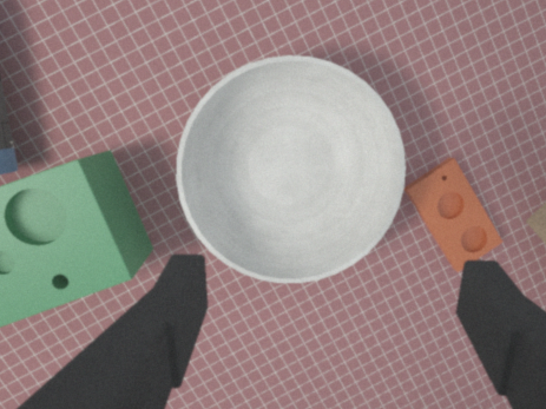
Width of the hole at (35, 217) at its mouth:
3.3 cm
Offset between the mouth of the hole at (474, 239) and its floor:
0.6 cm
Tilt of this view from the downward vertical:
12 degrees
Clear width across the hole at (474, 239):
2.1 cm
